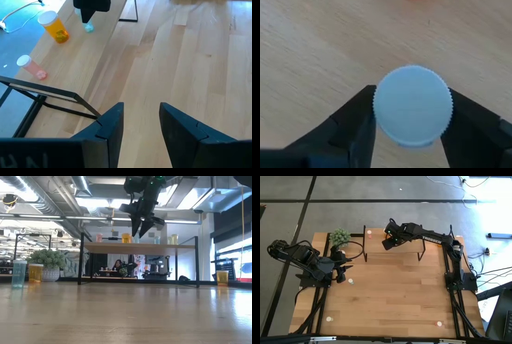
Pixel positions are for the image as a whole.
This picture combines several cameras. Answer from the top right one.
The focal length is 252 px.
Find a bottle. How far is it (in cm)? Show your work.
Location: (412, 106)
Opposite edges: (384, 76), (442, 135)
Size in the image = sqrt((442 - 384)**2 + (135 - 76)**2) = 83 px
Physical size ~ 2.7 cm
Depth = focal length * physical size / size in the image = 252 * 2.7 / 83 = 8.2 cm
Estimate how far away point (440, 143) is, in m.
0.136
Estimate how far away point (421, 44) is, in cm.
14.2
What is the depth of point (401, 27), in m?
0.144
